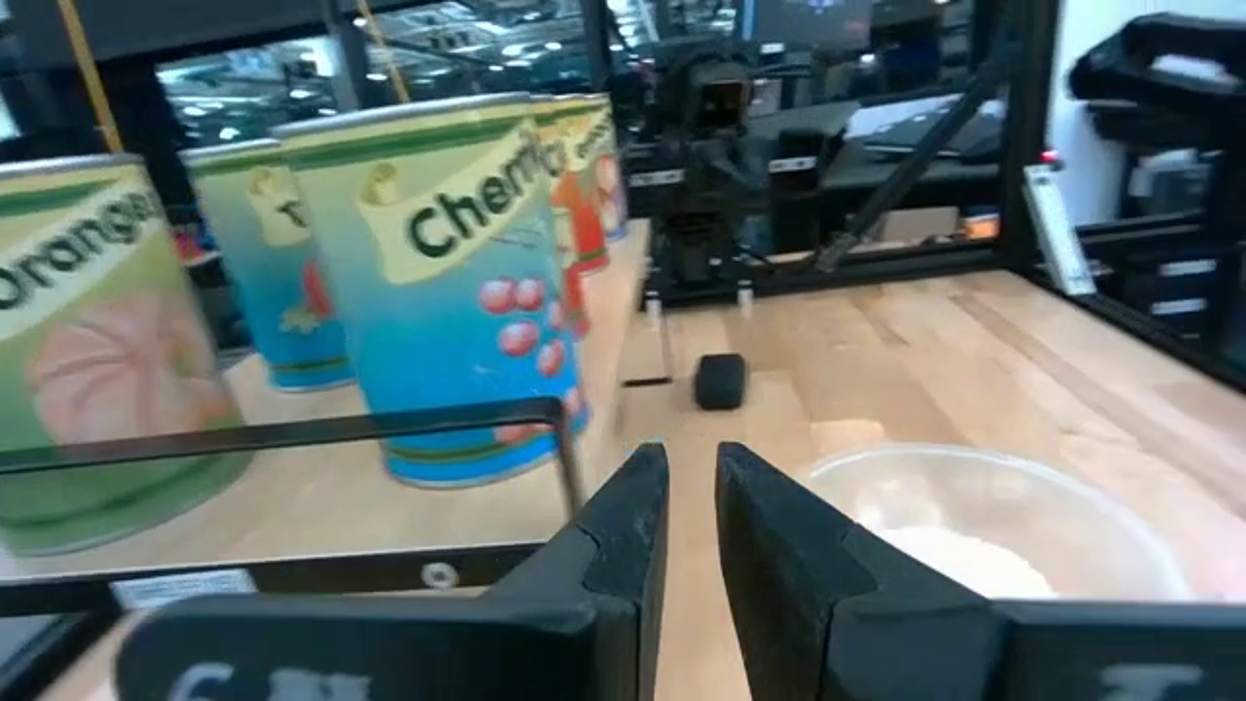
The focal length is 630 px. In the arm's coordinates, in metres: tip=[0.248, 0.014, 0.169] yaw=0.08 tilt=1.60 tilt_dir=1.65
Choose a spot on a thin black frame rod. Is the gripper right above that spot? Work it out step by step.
Thin black frame rod: at (293, 433)
Where the gripper would land: below the image
Gap right in the image ≈ -0.087 m
Gap up in the image ≈ 0.031 m
Image right, in the arm's axes = (cos(yaw), sin(yaw)) = (cos(0.08), sin(0.08)) = (0.997, 0.080)
Image up, in the arm's axes = (-sin(yaw), cos(yaw)) = (-0.080, 0.997)
Move = gap right × image right + gap up × image up = -0.087 × (0.997, 0.080) + 0.031 × (-0.080, 0.997) = (-0.089, 0.024) m
New position = tip + move = (0.248, 0.014) + (-0.089, 0.024) = (0.159, 0.038) m
Length of the move = √((-0.089)² + 0.024²) = 0.092 m
Lined up (within 0.02 m)? 0.092 ≥ 0.02, so no
